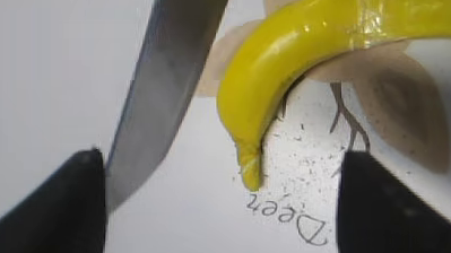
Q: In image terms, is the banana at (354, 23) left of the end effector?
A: nope
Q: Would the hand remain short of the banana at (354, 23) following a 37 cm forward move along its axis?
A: nope
